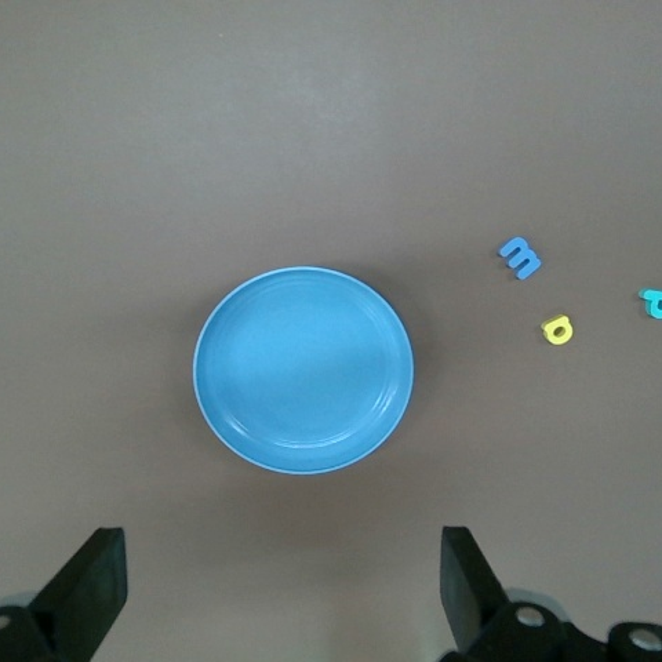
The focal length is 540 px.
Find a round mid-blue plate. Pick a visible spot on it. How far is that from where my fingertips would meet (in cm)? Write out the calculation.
Where the fingertips would meet: pixel (285, 539), depth ≈ 16.4 cm
Round mid-blue plate: pixel (304, 355), depth ≈ 49.5 cm
Ahead = object depth − fingertip depth = 49.5 − 16.4 = 33.1 cm
Right of the fingertips ≈ -0.3 cm
Down from the fingertips ≈ -4.6 cm
Total distance = √(ahead² + right² + down²) = √(33.1² + (-0.3)² + (-4.6)²) = 33.4 cm
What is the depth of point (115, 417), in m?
0.506
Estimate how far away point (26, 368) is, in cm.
49.0
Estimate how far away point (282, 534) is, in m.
0.549
